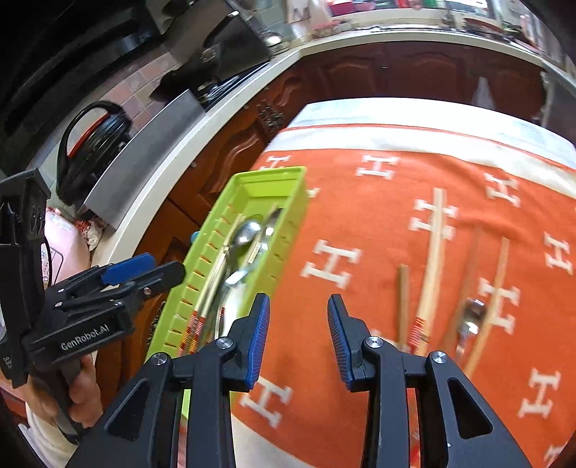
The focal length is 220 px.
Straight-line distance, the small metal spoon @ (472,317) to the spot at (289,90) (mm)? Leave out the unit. 849
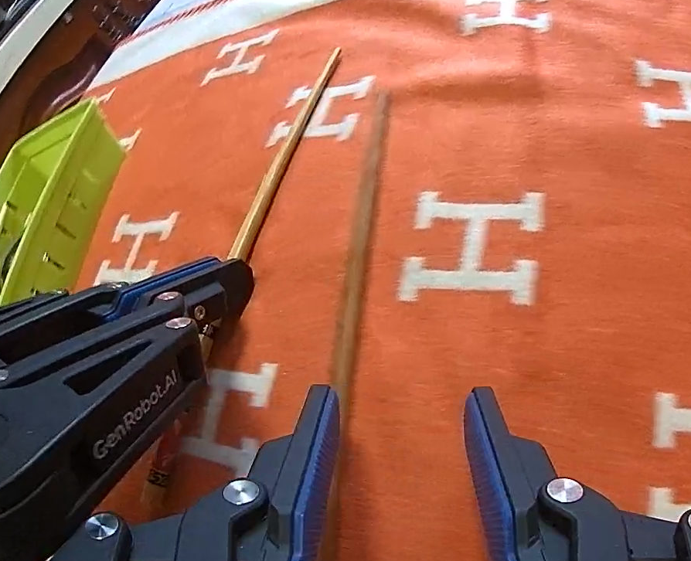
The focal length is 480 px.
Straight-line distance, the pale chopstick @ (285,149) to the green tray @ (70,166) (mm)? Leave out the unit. 140
